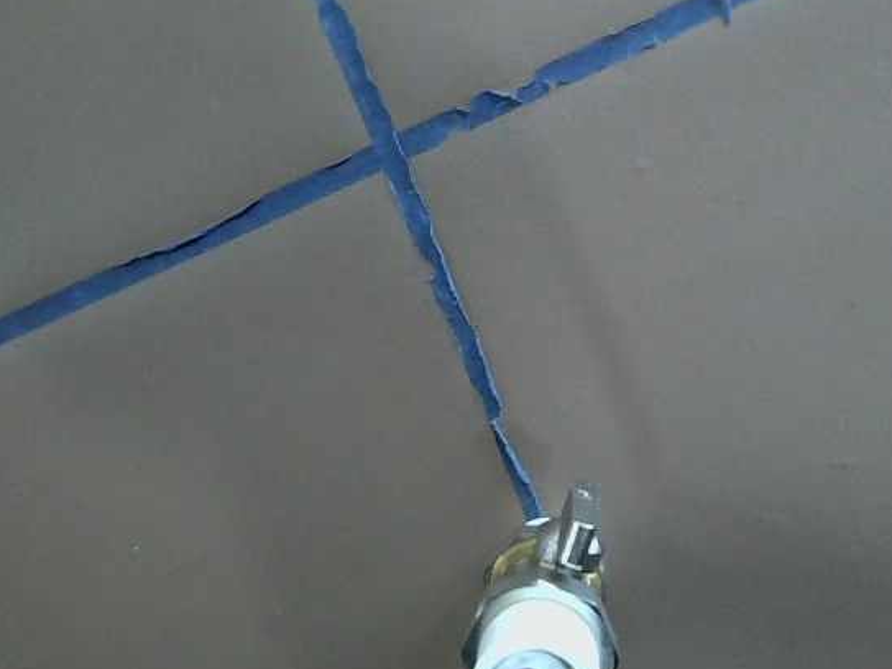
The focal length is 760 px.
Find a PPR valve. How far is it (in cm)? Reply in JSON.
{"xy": [541, 641], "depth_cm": 18.7}
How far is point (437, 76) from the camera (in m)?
0.273
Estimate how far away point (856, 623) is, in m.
0.272
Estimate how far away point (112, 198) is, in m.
0.293
